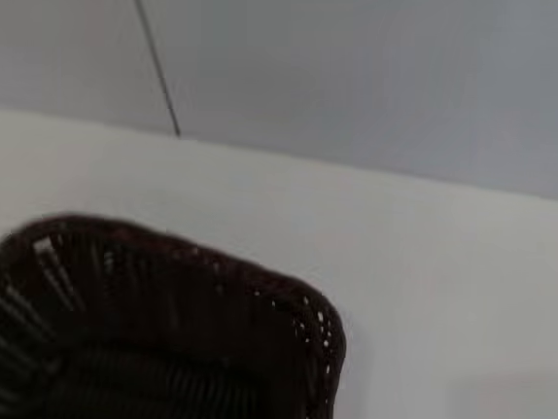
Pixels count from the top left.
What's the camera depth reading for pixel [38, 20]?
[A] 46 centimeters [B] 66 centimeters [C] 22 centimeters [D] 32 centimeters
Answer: [A]
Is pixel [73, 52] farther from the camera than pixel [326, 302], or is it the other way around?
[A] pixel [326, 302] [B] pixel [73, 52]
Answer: [B]
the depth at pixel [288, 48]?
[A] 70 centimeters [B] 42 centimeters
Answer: [B]
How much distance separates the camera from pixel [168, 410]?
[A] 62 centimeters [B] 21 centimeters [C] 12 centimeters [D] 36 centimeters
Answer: [D]
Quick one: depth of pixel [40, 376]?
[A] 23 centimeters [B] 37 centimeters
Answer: [B]
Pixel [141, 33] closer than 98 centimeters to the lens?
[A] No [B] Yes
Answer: [B]
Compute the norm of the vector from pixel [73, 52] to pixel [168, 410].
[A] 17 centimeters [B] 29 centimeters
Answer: [B]
